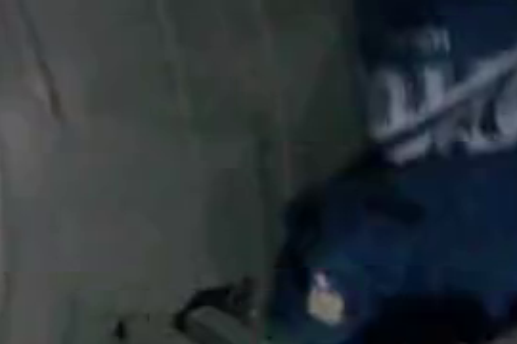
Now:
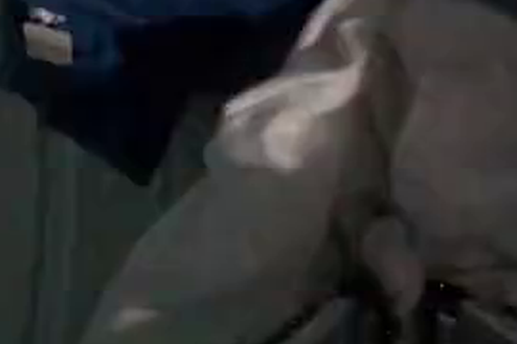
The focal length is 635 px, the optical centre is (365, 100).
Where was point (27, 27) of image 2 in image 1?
[313, 292]
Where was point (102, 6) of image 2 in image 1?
[366, 279]
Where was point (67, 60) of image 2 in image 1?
[333, 314]
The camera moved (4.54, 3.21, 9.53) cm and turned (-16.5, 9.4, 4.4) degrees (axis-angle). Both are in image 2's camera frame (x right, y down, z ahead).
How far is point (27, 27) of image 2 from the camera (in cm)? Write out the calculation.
Same point in image 1: (313, 292)
Lens distortion: small
With the camera's turn undone = (313, 292) rotated by (16.5, -9.4, -4.4) degrees = (218, 113)
Disparity in x = 218 − 27 = 191 px
Pixels from centre = 218 − 365 = -147 px
Depth = (focal length × move right − pixels from centre × move ahead) / disparity = (635 × 4.54 − (-147) × 9.53) / 191 = (2882.9 − (-1400.91)) / 191 = 4283.81 / 191 = 22.4 cm
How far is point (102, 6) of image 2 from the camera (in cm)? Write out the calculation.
Same point in image 1: (366, 279)
Lens distortion: small
With the camera's turn undone = (366, 279) rotated by (16.5, -9.4, -4.4) degrees = (269, 96)
Disparity in x = 269 − 102 = 167 px
Pixels from centre = 269 − 365 = -96 px
Depth = (focal length × move right − pixels from centre × move ahead) / disparity = (635 × 4.54 − (-96) × 9.53) / 167 = (2882.9 − (-914.88)) / 167 = 3797.78 / 167 = 22.7 cm
